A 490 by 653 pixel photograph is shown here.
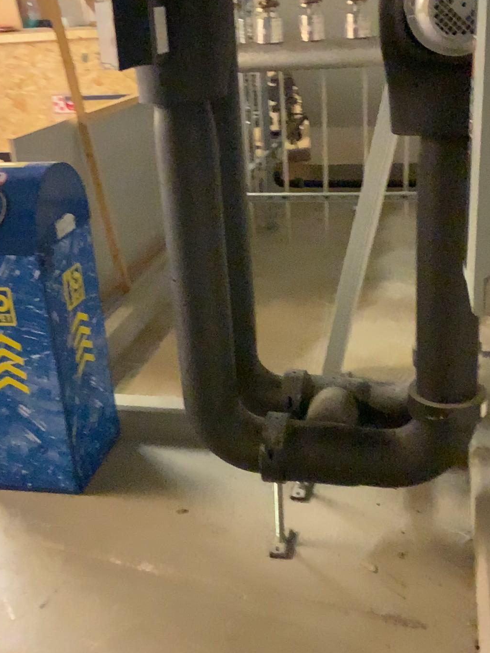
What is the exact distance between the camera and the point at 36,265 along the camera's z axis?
2330 millimetres

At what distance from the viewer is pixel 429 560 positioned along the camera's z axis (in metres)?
2.19

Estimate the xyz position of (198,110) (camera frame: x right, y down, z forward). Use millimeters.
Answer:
(-110, -516, 1803)

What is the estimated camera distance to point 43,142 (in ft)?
12.5

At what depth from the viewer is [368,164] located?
8.84 feet

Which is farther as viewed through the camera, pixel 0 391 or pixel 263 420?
pixel 0 391

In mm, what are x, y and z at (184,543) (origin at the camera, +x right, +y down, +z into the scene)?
(-182, 649, 2343)

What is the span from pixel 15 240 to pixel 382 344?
1.85m

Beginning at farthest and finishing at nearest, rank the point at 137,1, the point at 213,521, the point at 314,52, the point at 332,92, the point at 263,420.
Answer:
the point at 332,92
the point at 314,52
the point at 213,521
the point at 263,420
the point at 137,1

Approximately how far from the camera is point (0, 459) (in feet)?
8.66

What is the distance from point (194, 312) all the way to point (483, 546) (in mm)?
991

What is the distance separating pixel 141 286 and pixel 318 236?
50.0 inches

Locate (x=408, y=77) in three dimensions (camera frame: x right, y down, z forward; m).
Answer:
(0.35, -0.54, 1.63)

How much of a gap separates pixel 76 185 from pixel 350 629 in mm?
1511

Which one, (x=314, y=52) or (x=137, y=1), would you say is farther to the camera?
(x=314, y=52)

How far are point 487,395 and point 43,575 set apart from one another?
5.11 ft

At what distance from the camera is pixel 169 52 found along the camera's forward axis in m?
1.64

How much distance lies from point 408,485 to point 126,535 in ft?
2.88

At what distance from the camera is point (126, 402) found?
295cm

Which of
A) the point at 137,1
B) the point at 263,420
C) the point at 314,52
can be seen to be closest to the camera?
the point at 137,1

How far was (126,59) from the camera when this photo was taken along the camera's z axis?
5.21 feet

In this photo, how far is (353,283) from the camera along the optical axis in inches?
120

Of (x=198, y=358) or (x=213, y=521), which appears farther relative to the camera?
(x=213, y=521)
